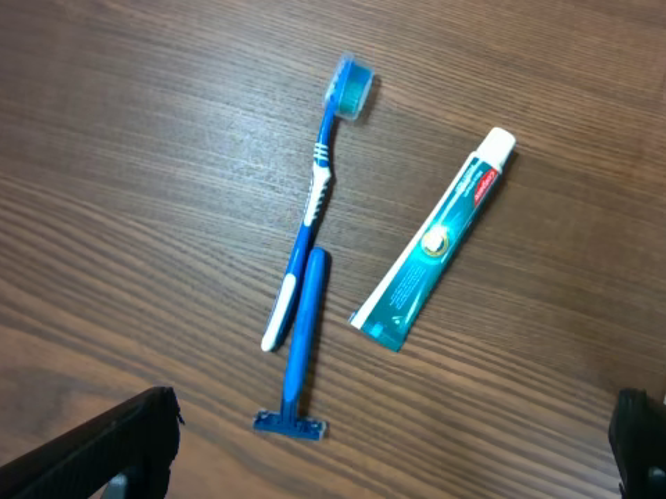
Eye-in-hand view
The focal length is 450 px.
Suppose a grasp at the current spot misses the slim blue handle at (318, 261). Seen from the camera, which side of the empty grasp is the slim blue handle on, right or left?

left

Would a sideways shift to the camera's left take the gripper toward or away from the slim blue handle?

toward

